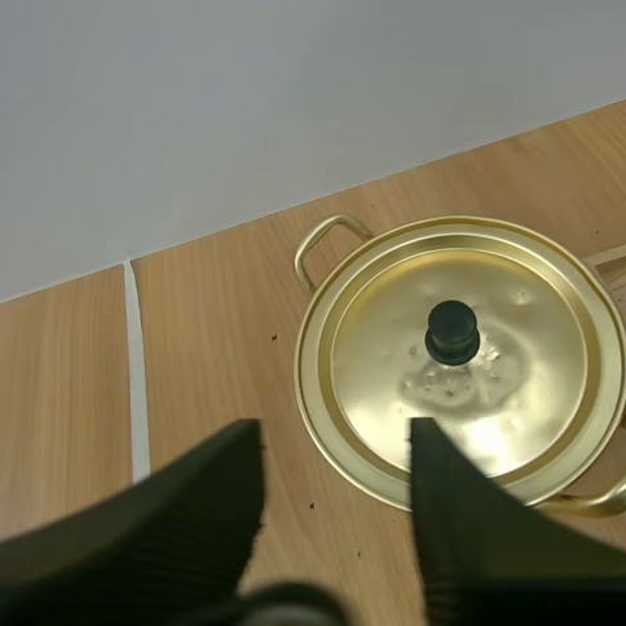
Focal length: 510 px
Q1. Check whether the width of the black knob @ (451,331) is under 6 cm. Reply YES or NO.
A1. YES.

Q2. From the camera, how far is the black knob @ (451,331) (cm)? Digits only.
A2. 23.9

